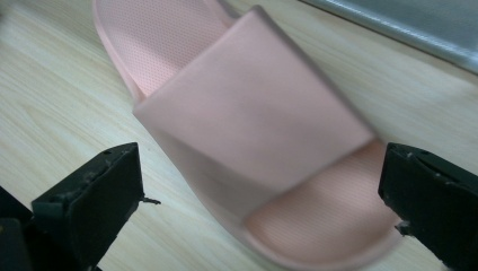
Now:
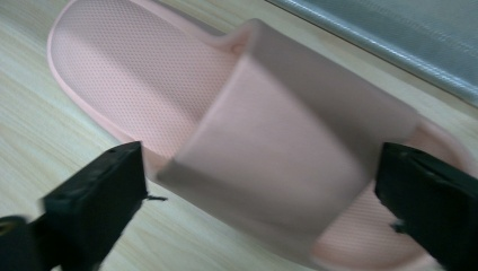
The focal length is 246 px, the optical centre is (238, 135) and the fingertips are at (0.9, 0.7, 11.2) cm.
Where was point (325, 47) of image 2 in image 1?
[324, 26]
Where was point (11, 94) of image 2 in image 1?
[42, 80]
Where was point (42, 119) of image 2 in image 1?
[68, 101]
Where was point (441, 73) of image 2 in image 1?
[431, 40]
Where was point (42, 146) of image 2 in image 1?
[65, 124]
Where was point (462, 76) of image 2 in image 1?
[452, 40]
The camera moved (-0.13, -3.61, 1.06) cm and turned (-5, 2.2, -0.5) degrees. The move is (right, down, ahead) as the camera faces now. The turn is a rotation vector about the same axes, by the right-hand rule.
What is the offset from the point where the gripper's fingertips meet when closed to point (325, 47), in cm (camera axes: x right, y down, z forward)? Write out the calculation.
Match in image 1: (324, 26)
Lens distortion: small
Without the rotation = (324, 26) rotated by (5, -2.2, 0.5) degrees = (318, 2)
Shift in y = 2 − 47 = -45 px
Pixels from centre = 2 − 135 = -133 px
Depth = (focal length × move down − pixels from centre × move ahead) ÷ shift = (246 × (-3.61) − (-133) × 1.06) ÷ (-45) = (-888.06 − (-140.98)) ÷ (-45) = -747.08 ÷ (-45) = 16.6 cm
Right of the camera = (x − centre x) × depth ÷ focal length = (325 − 238) × 16.6 ÷ 246 = 5.9 cm
Down from the camera = (y − centre y) × depth ÷ focal length = (47 − 135) × 16.6 ÷ 246 = -5.9 cm
From the fingertips = (right, down, depth) − fingertips = (5.9, -5.9, 16.6) − (0.9, 0.7, 11.2) = (5.0, -6.6, 5.4) cm
Would closing now pinch that exact spot? no
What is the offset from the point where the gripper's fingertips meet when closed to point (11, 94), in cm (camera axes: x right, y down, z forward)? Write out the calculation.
Match in image 1: (42, 80)
Lens distortion: small
Without the rotation = (42, 80) rotated by (5, -2.2, 0.5) degrees = (22, 53)
Shift in y = 53 − 94 = -41 px
Pixels from centre = 53 − 135 = -82 px
Depth = (focal length × move down − pixels from centre × move ahead) ÷ shift = (246 × (-3.61) − (-82) × 1.06) ÷ (-41) = (-888.06 − (-86.92)) ÷ (-41) = -801.14 ÷ (-41) = 19.5 cm
Right of the camera ≈ -18.2 cm
Down from the camera ≈ -3.3 cm
From the fingertips = (right, down, depth) − fingertips = (-18.2, -3.3, 19.5) − (0.9, 0.7, 11.2) = (-19.1, -4.0, 8.3) cm
Would closing now pinch that exact spot? no
